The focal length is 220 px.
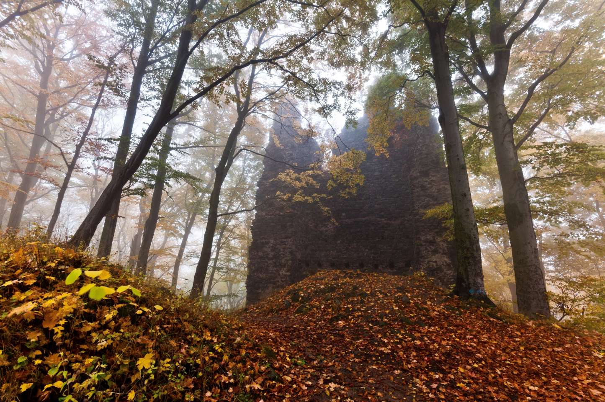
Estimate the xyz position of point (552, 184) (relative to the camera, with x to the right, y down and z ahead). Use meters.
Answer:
(7.91, -0.52, 7.07)

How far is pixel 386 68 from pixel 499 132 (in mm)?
4591

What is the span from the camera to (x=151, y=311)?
2.44 meters

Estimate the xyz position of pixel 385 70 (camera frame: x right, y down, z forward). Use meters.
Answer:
(3.62, -5.68, 9.71)

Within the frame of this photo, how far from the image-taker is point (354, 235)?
1176 centimetres

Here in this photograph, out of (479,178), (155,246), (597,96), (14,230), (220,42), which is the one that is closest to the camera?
(14,230)

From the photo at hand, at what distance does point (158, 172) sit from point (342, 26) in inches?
324

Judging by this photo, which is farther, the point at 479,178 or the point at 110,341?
the point at 479,178

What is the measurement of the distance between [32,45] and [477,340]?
24.4 meters

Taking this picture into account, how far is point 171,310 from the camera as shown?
9.13ft

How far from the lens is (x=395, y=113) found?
947cm

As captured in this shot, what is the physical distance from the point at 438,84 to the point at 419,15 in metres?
2.80

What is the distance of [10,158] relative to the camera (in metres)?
16.2

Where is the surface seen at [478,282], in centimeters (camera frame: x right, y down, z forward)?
(413, 191, 524)

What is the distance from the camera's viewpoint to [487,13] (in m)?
7.19

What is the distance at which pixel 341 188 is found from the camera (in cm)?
1286

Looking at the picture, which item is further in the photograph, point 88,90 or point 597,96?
point 88,90

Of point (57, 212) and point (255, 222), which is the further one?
point (255, 222)

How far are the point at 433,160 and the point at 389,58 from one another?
516cm

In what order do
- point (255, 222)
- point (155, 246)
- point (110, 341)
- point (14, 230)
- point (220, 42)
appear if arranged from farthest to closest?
point (155, 246), point (255, 222), point (220, 42), point (14, 230), point (110, 341)

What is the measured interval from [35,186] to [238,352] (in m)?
24.9

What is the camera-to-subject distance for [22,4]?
840cm

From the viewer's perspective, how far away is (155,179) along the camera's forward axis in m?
8.17
